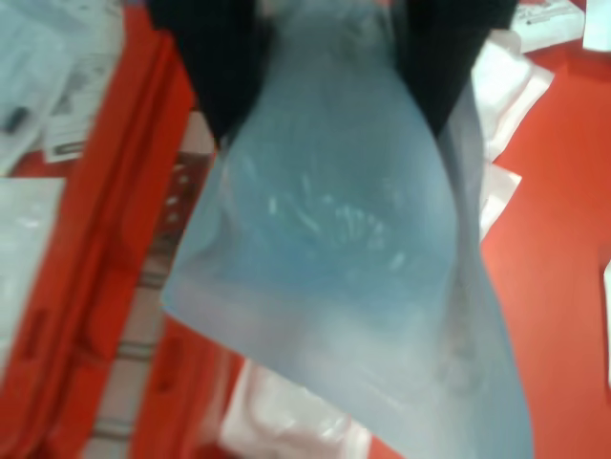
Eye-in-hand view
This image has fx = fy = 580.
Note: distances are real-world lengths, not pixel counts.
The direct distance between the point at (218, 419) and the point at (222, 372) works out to 0.025 m.
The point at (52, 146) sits 0.324 m from the camera.
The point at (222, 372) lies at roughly 0.269 m from the camera.
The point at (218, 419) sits 0.276 m from the camera.
